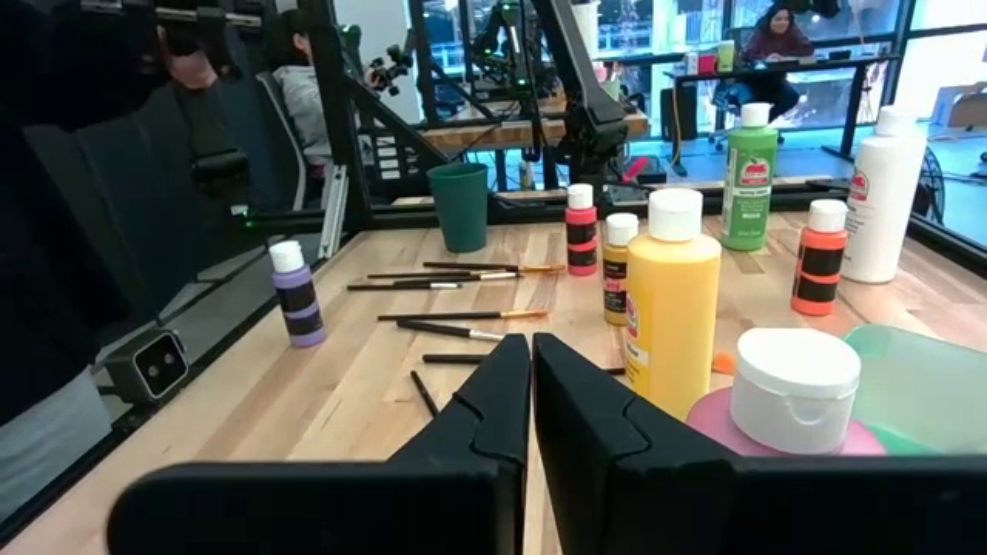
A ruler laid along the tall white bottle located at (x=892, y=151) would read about 16 centimetres.
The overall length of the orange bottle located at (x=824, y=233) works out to 10 centimetres.
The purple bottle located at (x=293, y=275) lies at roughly 46 centimetres from the camera.
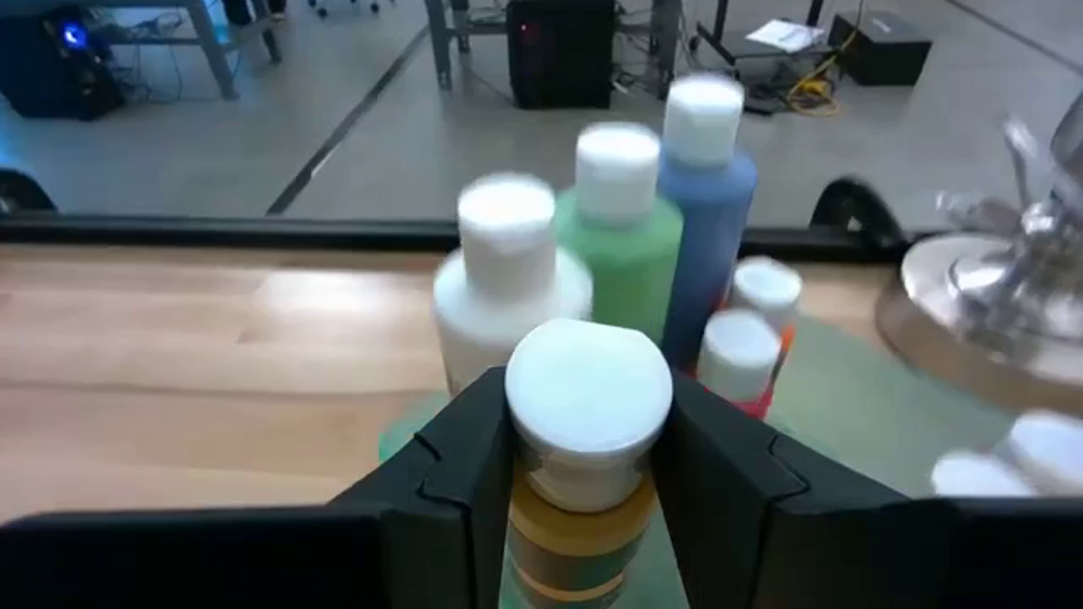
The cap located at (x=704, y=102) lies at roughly 20 centimetres from the camera.
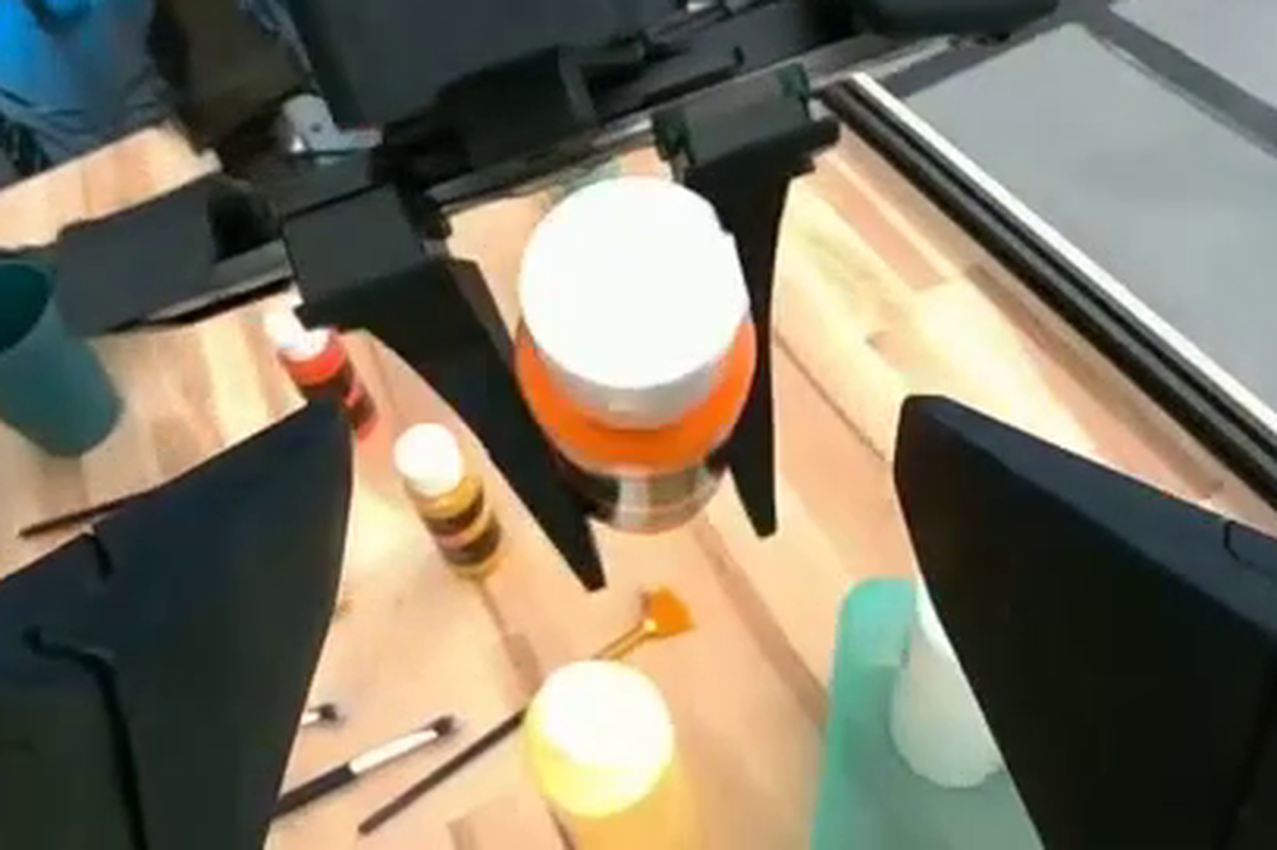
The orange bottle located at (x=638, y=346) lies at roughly 12 centimetres from the camera.
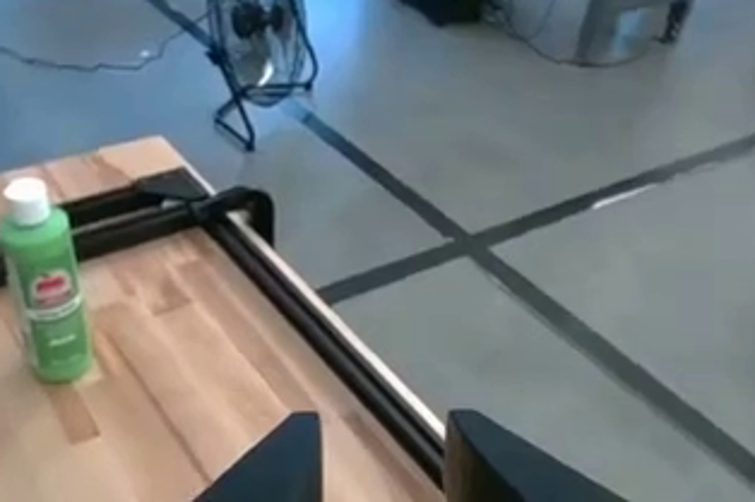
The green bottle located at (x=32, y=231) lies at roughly 53 centimetres from the camera.
